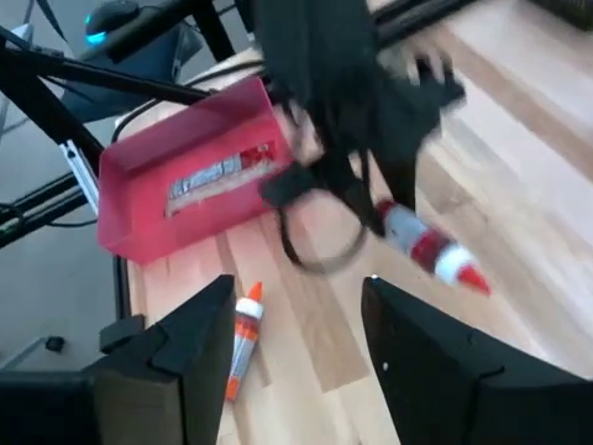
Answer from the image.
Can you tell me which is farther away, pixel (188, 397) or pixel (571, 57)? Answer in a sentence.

Comparing how far pixel (188, 397) and pixel (571, 57) are from the camera, the farther is pixel (571, 57).

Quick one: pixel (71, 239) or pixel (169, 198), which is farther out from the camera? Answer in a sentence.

Ranking pixel (169, 198) and pixel (71, 239) by depth, the farther comes out as pixel (71, 239).

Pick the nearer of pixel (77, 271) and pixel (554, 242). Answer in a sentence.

For pixel (77, 271) versus pixel (554, 242), closer to the camera is pixel (554, 242).

